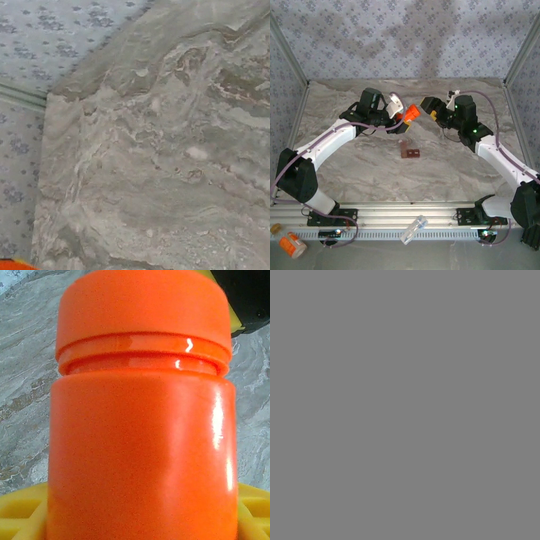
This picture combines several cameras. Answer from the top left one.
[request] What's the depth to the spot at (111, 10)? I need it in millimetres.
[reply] approx. 625 mm
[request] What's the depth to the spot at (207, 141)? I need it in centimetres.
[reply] approx. 42.7 cm
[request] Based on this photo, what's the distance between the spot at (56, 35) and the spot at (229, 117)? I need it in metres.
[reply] approx. 0.398 m
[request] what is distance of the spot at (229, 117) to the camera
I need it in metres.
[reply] approx. 0.412 m
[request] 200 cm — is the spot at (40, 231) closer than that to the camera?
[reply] yes
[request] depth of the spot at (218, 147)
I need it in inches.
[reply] approx. 16.2 in
